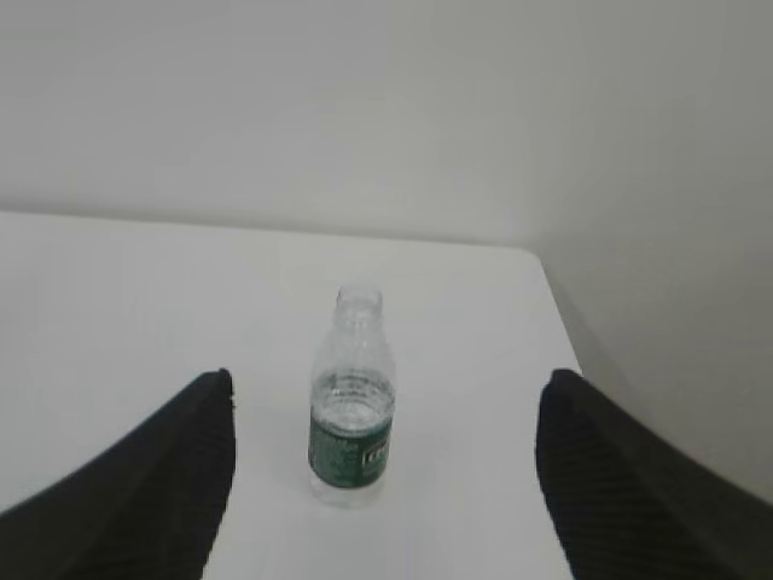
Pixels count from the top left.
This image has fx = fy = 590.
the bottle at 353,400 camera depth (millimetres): 396
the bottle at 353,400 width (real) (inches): 2.3
